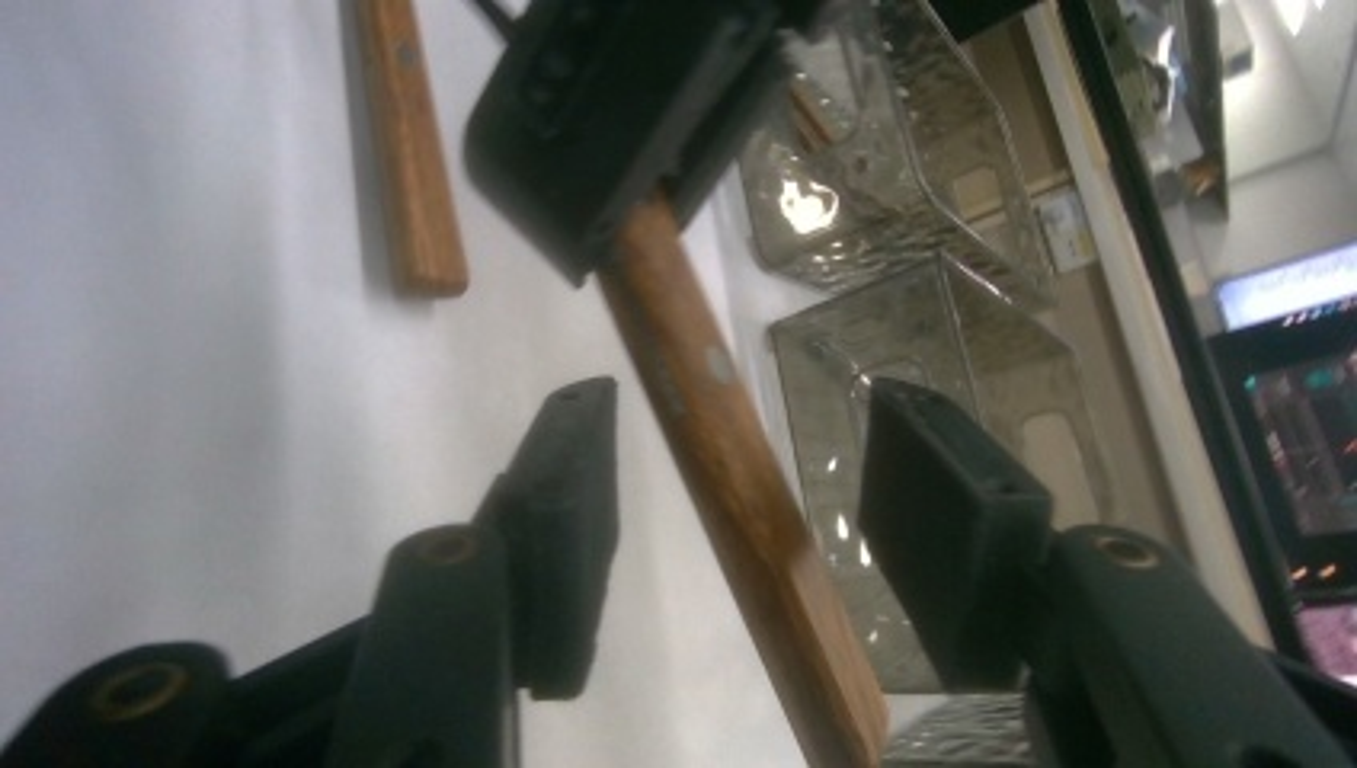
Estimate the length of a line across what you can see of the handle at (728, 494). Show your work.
Physical span ~ 1.2 cm
Endpoints: (699, 508), (778, 473)
Span in the image = sqrt((778 - 699)**2 + (508 - 473)**2) = 86 px
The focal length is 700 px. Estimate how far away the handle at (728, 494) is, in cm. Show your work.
Distance from the camera = focal length * physical span / span in the image = 700 * 1.2 / 86 = 9.8 cm
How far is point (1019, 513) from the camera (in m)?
0.069
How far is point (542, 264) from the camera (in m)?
0.202
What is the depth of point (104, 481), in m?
0.110
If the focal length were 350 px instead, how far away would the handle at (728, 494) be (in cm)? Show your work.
Distance from the camera = focal length * physical span / span in the image = 350 * 1.2 / 86 = 4.9 cm
